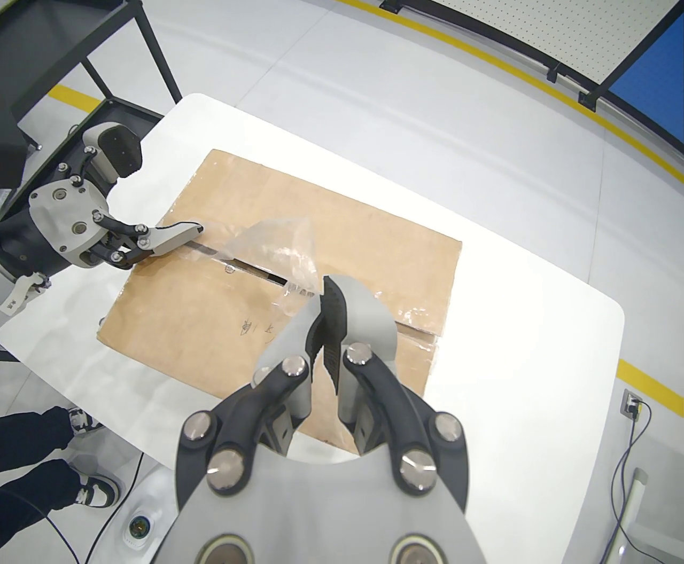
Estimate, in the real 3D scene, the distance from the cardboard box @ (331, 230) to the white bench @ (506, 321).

36.4 cm

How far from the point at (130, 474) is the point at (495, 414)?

108.5 cm

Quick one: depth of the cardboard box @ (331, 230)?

27.6 cm

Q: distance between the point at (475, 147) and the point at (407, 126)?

38.8 cm

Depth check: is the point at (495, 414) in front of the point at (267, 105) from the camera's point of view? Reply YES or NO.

YES

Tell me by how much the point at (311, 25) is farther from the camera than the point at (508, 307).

109.6 cm

